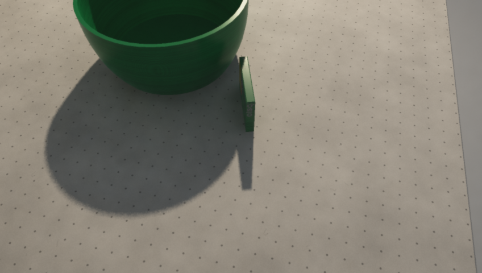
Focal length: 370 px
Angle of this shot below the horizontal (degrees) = 54
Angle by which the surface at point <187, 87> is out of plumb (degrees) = 24
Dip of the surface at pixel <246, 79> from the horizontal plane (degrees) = 1
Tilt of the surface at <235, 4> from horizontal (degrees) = 80
